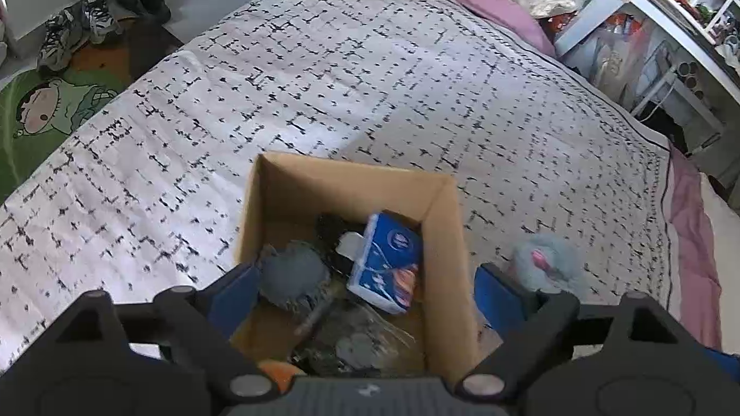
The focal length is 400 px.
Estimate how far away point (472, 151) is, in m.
0.49
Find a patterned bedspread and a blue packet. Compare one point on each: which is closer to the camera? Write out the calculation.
Patterned bedspread: at (349, 62), depth ≈ 53.4 cm
Blue packet: at (385, 272), depth ≈ 31.5 cm
Depths: 31.5 < 53.4
Closer to the camera: blue packet
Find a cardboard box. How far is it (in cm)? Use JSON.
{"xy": [290, 187], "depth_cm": 32.4}
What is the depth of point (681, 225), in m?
0.55
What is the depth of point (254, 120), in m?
0.43
